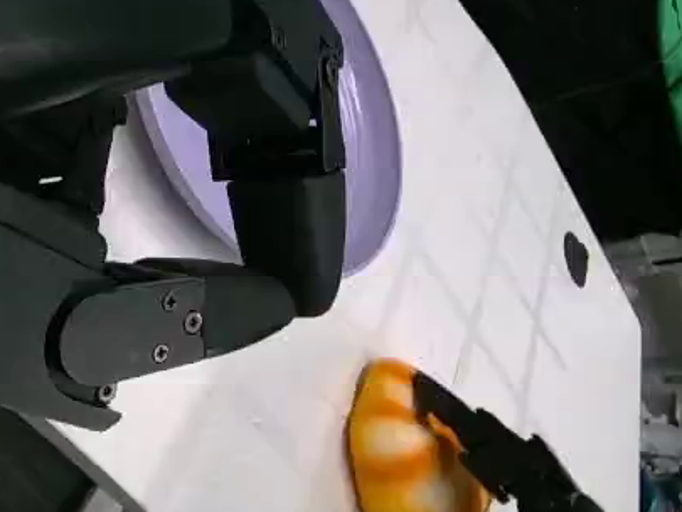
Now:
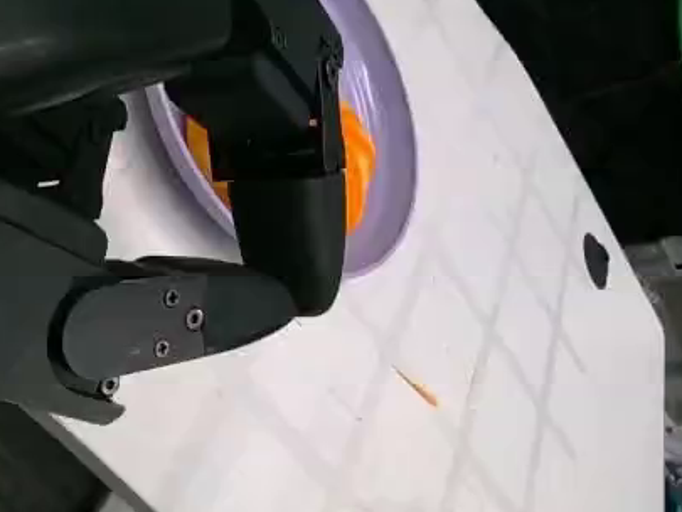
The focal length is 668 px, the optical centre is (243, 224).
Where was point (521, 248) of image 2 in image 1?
[503, 247]
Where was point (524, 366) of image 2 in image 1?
[505, 363]
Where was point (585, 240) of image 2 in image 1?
[565, 238]
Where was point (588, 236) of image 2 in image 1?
[568, 235]
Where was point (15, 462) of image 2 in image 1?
[2, 458]
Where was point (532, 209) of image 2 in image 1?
[514, 209]
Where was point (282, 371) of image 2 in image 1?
[269, 371]
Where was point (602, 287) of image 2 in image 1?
[581, 284]
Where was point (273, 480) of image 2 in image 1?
[261, 478]
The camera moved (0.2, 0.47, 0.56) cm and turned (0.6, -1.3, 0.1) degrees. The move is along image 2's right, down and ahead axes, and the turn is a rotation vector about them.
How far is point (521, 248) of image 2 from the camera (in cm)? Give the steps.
Match in image 1: (503, 247)
Lens distortion: small
Corrected for the turn = (503, 247) rotated by (-0.6, 1.3, -0.1) degrees = (521, 254)
Disparity in y = 254 − 248 = 6 px, too small to triangulate
Depth by eye ≈ 54.5 cm
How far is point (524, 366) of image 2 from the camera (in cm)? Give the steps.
Match in image 1: (505, 363)
Lens distortion: small
Corrected for the turn = (505, 363) rotated by (-0.6, 1.3, -0.1) degrees = (524, 371)
Disparity in y = 371 − 366 = 5 px, too small to triangulate
Depth by eye ≈ 49.9 cm
